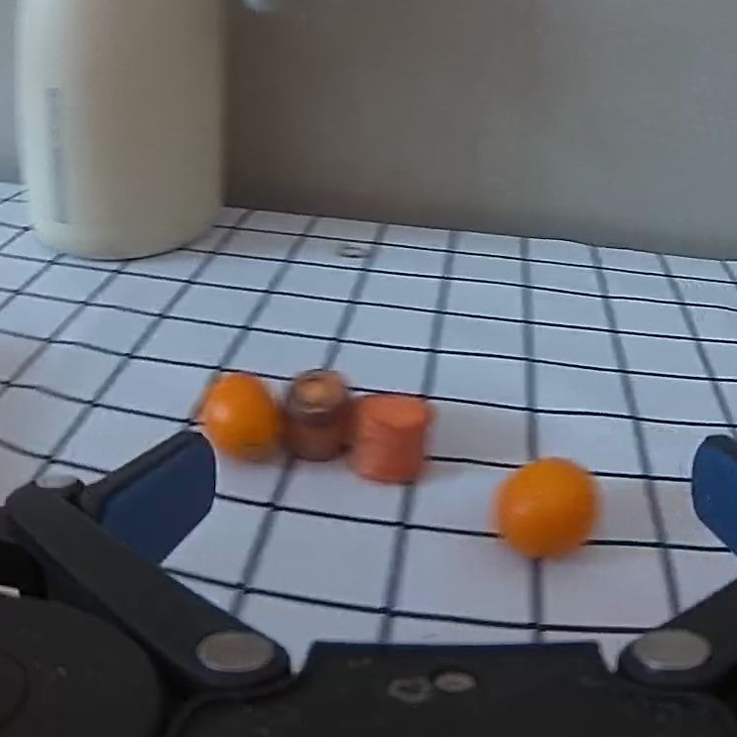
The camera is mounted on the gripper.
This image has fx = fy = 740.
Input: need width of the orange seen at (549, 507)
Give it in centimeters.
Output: 3.5 centimeters
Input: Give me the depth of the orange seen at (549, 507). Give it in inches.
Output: 9.3 inches
